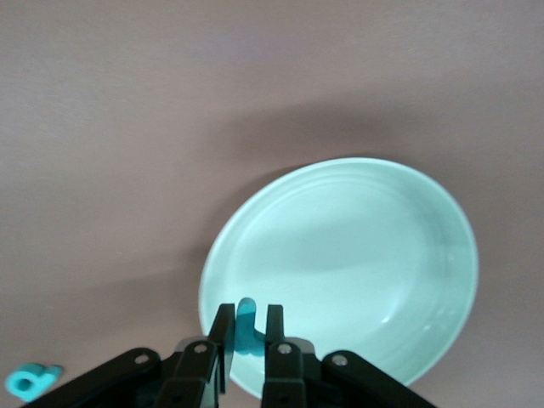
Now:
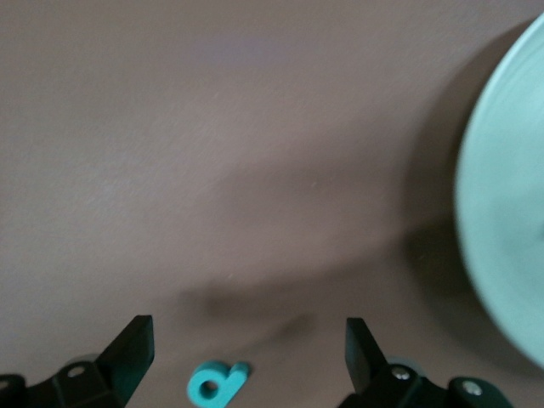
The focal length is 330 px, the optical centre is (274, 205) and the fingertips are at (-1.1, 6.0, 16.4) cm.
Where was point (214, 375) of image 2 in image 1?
[30, 375]
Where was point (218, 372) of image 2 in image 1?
[33, 374]
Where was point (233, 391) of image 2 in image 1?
[43, 386]
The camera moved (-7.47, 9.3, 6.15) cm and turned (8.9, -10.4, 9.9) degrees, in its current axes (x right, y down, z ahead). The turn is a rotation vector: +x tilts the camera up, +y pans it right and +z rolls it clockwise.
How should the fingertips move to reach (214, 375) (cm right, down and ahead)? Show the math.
Same point in image 1: (30, 375)
Lens distortion: small
Without the rotation = (30, 375) rotated by (-8.9, 10.4, -9.9) degrees = (129, 459)
Shift in x = 129 − 214 = -85 px
Pixels from centre = 129 − 274 = -145 px
Depth = (focal length × move right − pixels from centre × move ahead) / shift = (330 × (-7.47) − (-145) × 6.15) / (-85) = (-2465.1 − (-891.75)) / (-85) = -1573.35 / (-85) = 18.5 cm
Right of the camera = (x − centre x) × depth / focal length = (214 − 274) × 18.5 / 330 = -3.4 cm
Down from the camera = (y − centre y) × depth / focal length = (375 − 205) × 18.5 / 330 = 9.5 cm
Offset = (right, down, depth) − fingertips = (-3.4, 9.5, 18.5) − (-1.1, 6.0, 16.4) = (-2.3, 3.5, 2.1) cm
Would closing now pinch that exact spot? no
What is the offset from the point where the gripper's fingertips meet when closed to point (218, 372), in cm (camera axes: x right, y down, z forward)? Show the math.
Same point in image 1: (33, 374)
Lens distortion: small
Without the rotation = (33, 374) rotated by (-8.9, 10.4, -9.9) degrees = (131, 458)
Shift in x = 131 − 218 = -87 px
Pixels from centre = 131 − 274 = -143 px
Depth = (focal length × move right − pixels from centre × move ahead) / shift = (330 × (-7.47) − (-143) × 6.15) / (-87) = (-2465.1 − (-879.45)) / (-87) = -1585.65 / (-87) = 18.2 cm
Right of the camera = (x − centre x) × depth / focal length = (218 − 274) × 18.2 / 330 = -3.1 cm
Down from the camera = (y − centre y) × depth / focal length = (372 − 205) × 18.2 / 330 = 9.2 cm
Offset = (right, down, depth) − fingertips = (-3.1, 9.2, 18.2) − (-1.1, 6.0, 16.4) = (-2.0, 3.2, 1.8) cm
Would closing now pinch that exact spot? no
